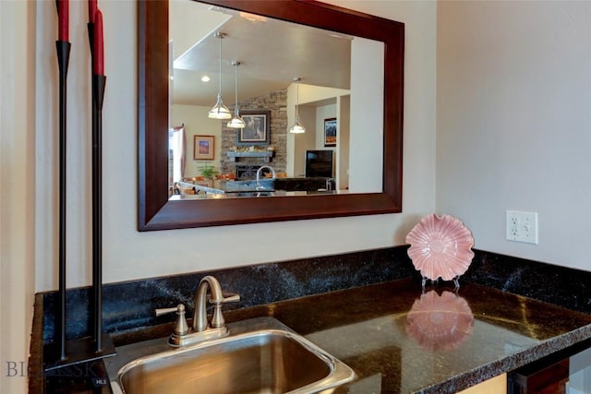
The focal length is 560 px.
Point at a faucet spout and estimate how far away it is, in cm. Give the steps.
Pixel: (203, 304)
Endpoints: (203, 330), (211, 276)
Size in pixels = √((211 − 203)² + (330 − 276)²) = 55 px
Physical size ≈ 13.4 cm
Depth = focal length × physical size ÷ size in pixels = 560 × 13.4 ÷ 55 = 136.4 cm
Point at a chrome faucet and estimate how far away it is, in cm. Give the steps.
Pixel: (200, 315)
Endpoints: (173, 346), (222, 292)
Size in pixels = √((222 − 173)² + (346 − 292)²) = 73 px
Physical size ≈ 17.8 cm
Depth = focal length × physical size ÷ size in pixels = 560 × 17.8 ÷ 73 = 136.5 cm
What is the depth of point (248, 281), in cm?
154.5
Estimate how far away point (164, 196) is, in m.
1.416
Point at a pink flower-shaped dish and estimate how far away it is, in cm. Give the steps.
Pixel: (440, 247)
Endpoints: (417, 223), (464, 271)
Size in pixels = √((464 − 417)² + (271 − 223)²) = 67 px
Physical size ≈ 21.6 cm
Depth = focal length × physical size ÷ size in pixels = 560 × 21.6 ÷ 67 = 180.5 cm
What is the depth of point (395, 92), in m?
1.816
